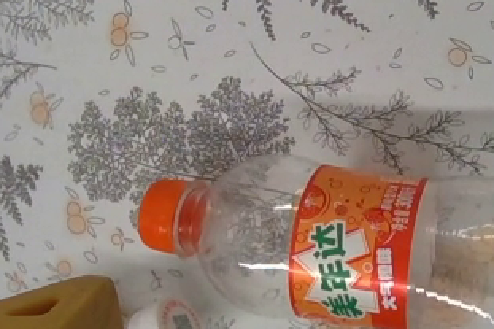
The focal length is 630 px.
Query: Is the breadth of the orange label smaller than 50 mm?
A) No
B) Yes
Result: B
Query: Distance of the orange label from the lens?
A) 207 mm
B) 22 mm
C) 99 mm
D) 47 mm
Result: A
